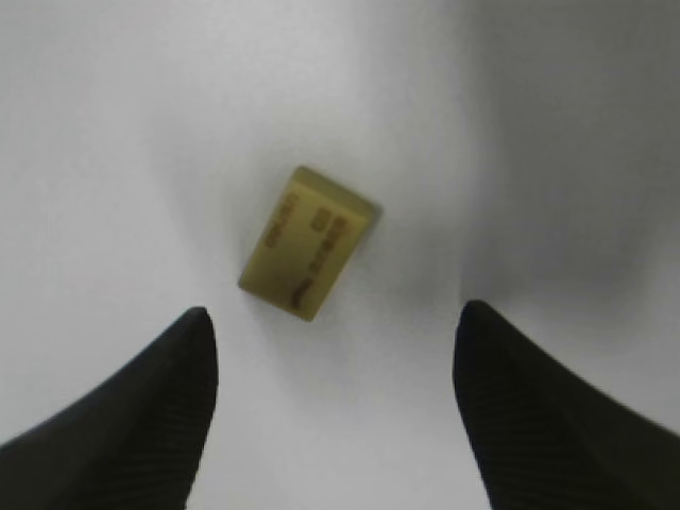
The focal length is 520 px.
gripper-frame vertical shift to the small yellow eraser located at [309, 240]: Up: 1in.
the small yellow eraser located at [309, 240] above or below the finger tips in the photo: Above.
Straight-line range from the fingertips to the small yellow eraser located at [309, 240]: 1in.
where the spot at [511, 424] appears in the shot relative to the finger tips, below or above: Below.
